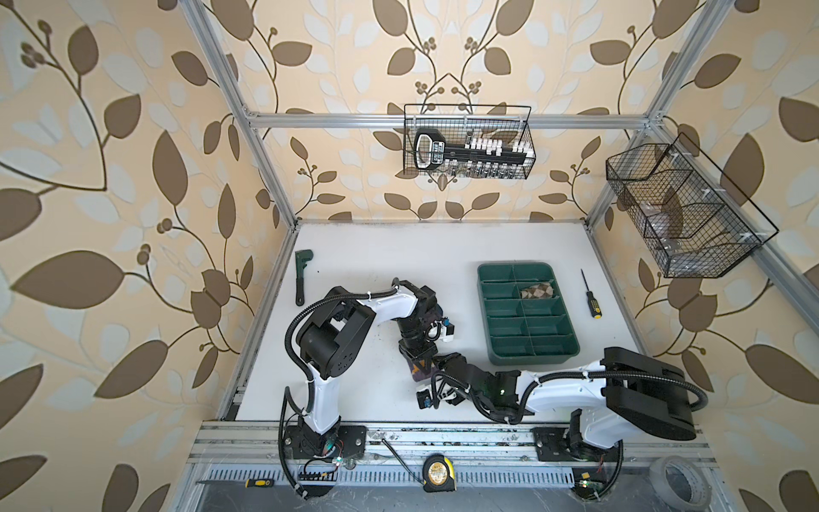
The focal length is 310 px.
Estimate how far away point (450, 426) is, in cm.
78.0
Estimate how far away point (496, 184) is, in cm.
113.1
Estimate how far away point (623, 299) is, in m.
1.06
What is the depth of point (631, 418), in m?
0.43
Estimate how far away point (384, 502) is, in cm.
68.2
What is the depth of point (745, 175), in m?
0.67
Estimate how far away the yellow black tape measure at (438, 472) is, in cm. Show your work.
Real span ≈ 7.1 cm
Edges: (422, 473), (454, 471)
Apparent span = √((454 - 422)² + (473 - 471)²) = 32 px
Distance = focal length · real span / apparent span = 310 · 7.1 / 32 = 68.8 cm
